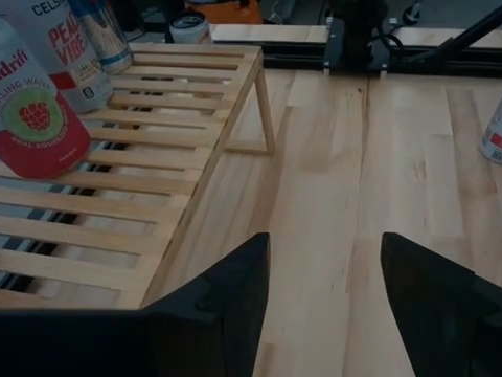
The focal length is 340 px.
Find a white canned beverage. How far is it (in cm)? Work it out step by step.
Pixel: (188, 25)
Endpoints: (169, 27), (208, 27)
Span in the image = 208 - 169 = 39 px
Physical span: about 5.6 cm
Distance from the camera = focal length * physical span / span in the image = 340 * 5.6 / 39 = 48.8 cm
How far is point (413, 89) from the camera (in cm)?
60.7
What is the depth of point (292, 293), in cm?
38.2
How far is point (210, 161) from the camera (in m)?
0.292
